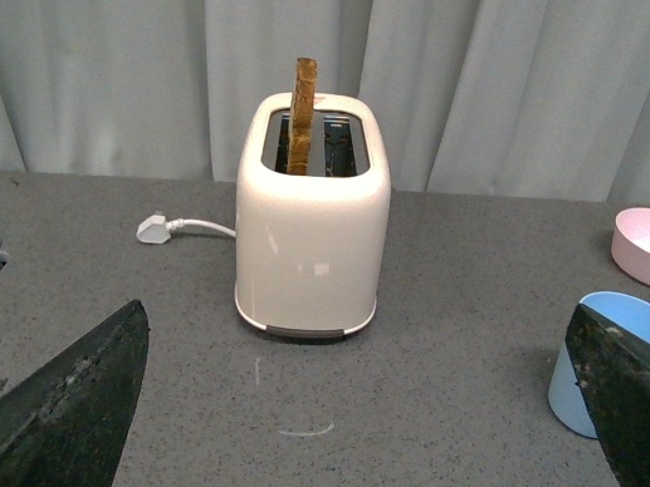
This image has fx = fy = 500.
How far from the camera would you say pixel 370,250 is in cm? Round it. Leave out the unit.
41
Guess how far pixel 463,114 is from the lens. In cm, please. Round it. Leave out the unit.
63
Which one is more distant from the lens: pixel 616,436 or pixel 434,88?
pixel 434,88
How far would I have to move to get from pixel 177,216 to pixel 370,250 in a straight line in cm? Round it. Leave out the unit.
31
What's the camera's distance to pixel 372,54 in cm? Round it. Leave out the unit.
58
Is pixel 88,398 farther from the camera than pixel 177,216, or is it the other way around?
pixel 177,216
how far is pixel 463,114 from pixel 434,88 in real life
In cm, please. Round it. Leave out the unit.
5
